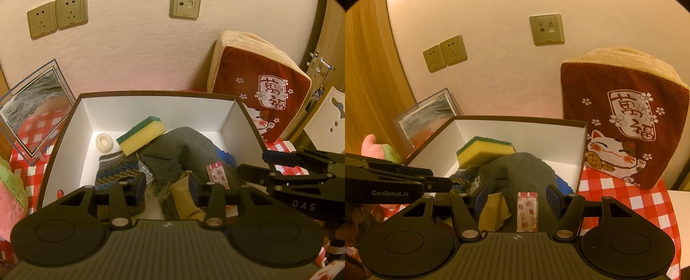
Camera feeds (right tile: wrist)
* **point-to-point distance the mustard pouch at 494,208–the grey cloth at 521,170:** 83 mm
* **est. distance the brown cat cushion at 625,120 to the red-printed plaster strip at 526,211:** 214 mm
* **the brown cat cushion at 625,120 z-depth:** 215 mm
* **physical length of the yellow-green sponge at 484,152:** 103 mm
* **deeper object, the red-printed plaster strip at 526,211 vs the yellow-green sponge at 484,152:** the yellow-green sponge
